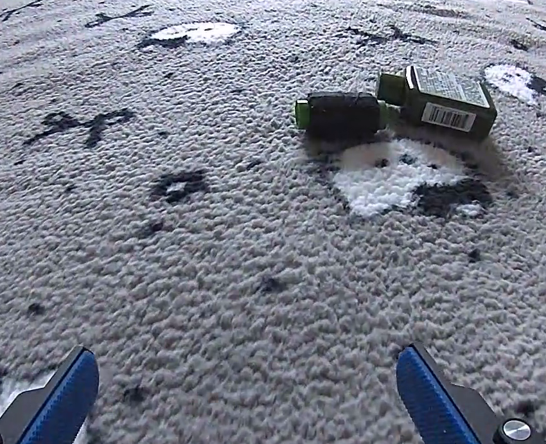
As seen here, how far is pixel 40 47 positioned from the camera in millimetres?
349

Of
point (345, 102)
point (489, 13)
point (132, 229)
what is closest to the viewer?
point (132, 229)

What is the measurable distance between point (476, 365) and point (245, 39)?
304 millimetres

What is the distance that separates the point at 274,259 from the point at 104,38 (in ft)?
1.039

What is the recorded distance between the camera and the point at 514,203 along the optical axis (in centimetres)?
20.1

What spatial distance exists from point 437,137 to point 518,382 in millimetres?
160

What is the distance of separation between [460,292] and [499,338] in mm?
28

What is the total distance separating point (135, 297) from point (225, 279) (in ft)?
0.126

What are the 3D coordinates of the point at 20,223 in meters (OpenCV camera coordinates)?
(-0.136, 0.000, 0.183)

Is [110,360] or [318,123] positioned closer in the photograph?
[110,360]

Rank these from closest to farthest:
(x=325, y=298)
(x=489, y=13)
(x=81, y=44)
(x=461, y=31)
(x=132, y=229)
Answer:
(x=325, y=298)
(x=132, y=229)
(x=81, y=44)
(x=461, y=31)
(x=489, y=13)

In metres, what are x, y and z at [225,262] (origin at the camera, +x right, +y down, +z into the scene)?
(-0.020, 0.017, 0.168)

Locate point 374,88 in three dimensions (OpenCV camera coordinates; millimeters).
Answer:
(74, -97, 271)

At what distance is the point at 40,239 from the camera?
6.88 inches

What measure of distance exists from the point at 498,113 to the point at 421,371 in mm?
249

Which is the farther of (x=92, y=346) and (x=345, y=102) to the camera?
(x=345, y=102)

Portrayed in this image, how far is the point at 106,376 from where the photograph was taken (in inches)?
5.17

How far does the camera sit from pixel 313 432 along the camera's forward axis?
122mm

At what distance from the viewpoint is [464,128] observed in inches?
9.20

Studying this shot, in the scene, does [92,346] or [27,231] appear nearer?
[92,346]

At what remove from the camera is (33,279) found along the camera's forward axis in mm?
158

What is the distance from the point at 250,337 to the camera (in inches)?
5.73

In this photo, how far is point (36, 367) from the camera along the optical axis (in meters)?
0.130
